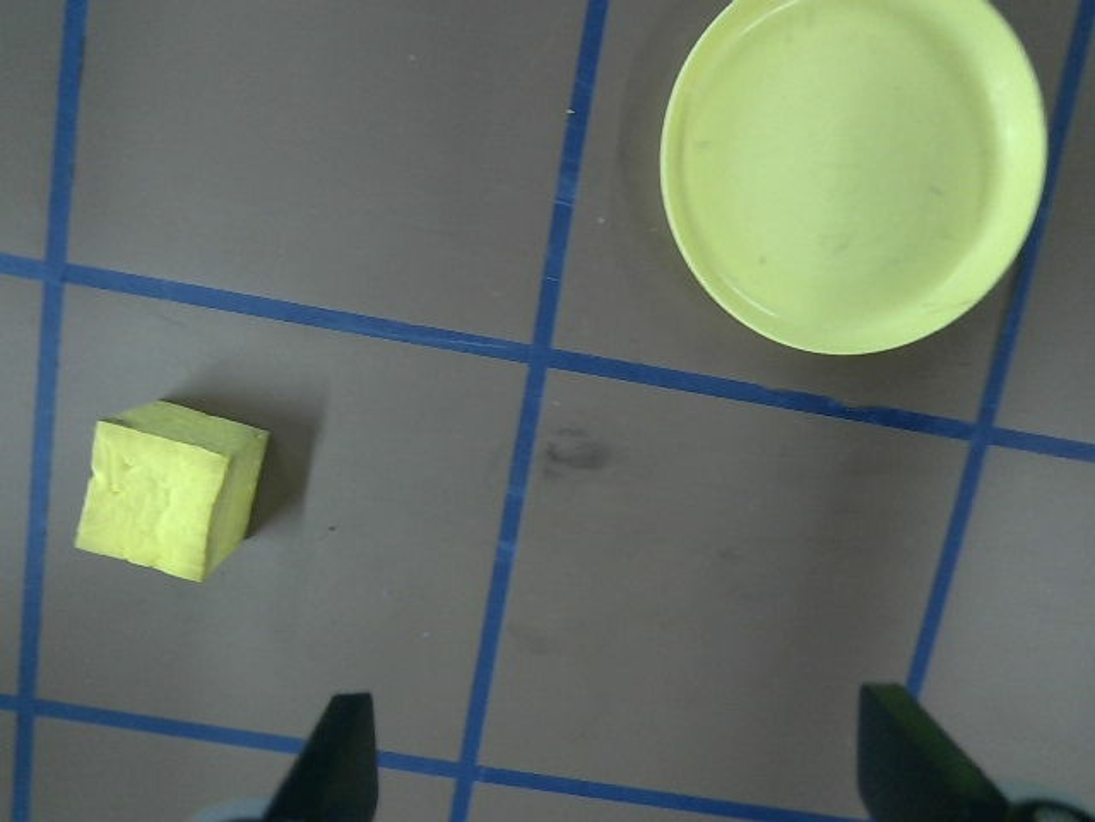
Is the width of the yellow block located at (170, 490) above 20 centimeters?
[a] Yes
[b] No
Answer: [b]
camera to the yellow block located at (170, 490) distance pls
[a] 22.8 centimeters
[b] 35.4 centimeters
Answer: [b]
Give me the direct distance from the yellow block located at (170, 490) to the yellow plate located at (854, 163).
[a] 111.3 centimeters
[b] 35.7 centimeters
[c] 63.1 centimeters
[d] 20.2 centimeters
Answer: [b]
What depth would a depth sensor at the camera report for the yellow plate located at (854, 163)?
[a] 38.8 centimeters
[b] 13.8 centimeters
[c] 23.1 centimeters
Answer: [a]
